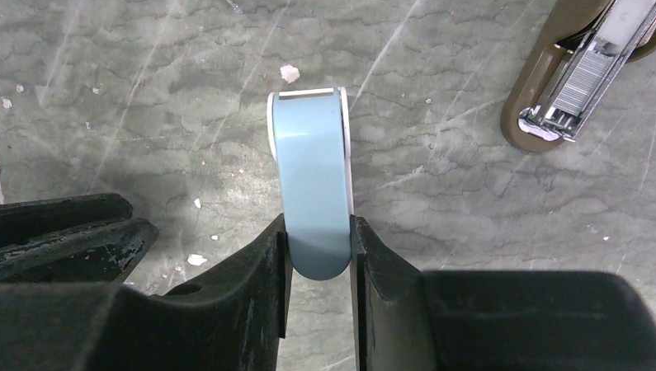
Could you estimate how far pixel 3,35 is from the camera? 133 mm.
distance camera pixel 460,68 136 mm.
Checking: how far is pixel 243,320 from my camera right now? 65 mm.
Which is closer: pixel 41,104, pixel 33,230? Pixel 33,230.
dist pixel 33,230 to pixel 460,68? 161 mm.
what depth is pixel 546,70 at 127 mm.
please estimate depth for pixel 553,116 125 mm.
distance from pixel 553,116 to pixel 3,35? 203 mm.
